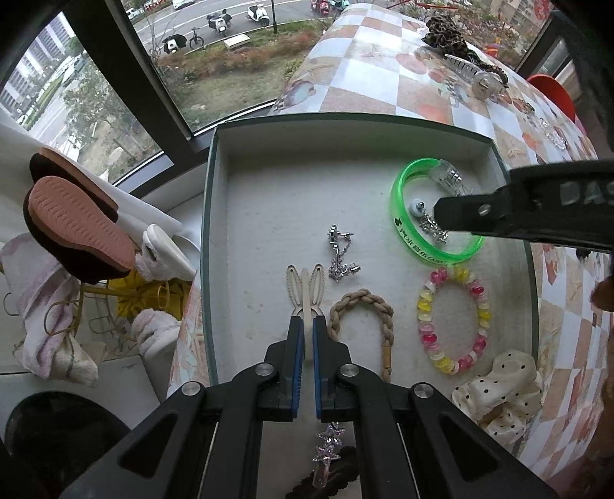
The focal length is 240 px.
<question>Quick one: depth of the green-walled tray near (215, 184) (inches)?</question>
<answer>4.8</answer>
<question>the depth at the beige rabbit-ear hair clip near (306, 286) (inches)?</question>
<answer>5.4</answer>
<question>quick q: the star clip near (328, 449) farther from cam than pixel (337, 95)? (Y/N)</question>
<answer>N</answer>
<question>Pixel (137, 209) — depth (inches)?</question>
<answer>19.1</answer>
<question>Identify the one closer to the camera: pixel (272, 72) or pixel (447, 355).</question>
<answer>pixel (447, 355)</answer>
